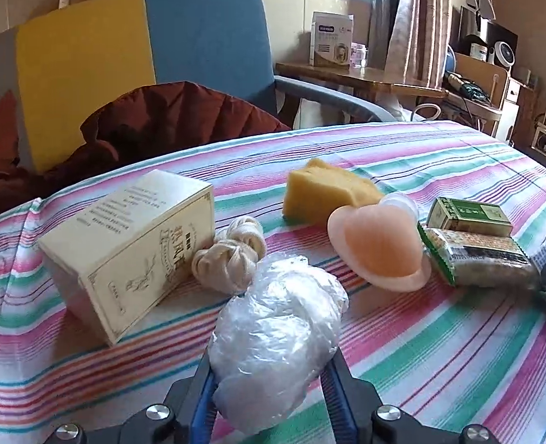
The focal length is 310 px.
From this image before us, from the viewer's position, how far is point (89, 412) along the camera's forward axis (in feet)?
0.338

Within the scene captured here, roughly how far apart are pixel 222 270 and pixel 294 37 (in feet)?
4.387

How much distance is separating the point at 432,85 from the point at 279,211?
5.232 feet

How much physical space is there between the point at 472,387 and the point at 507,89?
2.204 meters

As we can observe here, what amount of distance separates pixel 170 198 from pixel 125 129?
37.4 cm

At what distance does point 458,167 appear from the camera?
0.371 metres

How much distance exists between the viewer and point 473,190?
1.045 feet

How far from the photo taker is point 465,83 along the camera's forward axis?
4.518 feet

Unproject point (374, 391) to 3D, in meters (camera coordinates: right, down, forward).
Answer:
(0.032, 0.050, 0.080)

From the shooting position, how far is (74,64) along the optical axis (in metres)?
0.607

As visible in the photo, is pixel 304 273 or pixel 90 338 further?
pixel 90 338

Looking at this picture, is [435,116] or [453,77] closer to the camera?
[435,116]

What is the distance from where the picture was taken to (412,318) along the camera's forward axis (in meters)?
0.159

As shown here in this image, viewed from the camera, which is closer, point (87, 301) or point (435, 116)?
point (87, 301)

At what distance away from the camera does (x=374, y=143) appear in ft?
1.337

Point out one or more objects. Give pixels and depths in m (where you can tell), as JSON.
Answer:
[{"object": "striped tablecloth", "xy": [455, 363], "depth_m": 0.131}, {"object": "green box", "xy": [467, 217], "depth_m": 0.207}, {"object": "peach bottle", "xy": [379, 250], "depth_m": 0.168}, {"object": "yellow sponge", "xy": [327, 189], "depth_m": 0.219}, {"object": "crumpled clear plastic bag", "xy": [277, 338]}, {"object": "snack bar", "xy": [477, 257], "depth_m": 0.173}]

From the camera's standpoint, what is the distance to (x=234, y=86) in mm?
856

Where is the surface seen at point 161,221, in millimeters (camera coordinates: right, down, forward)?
(-56, -1, 149)
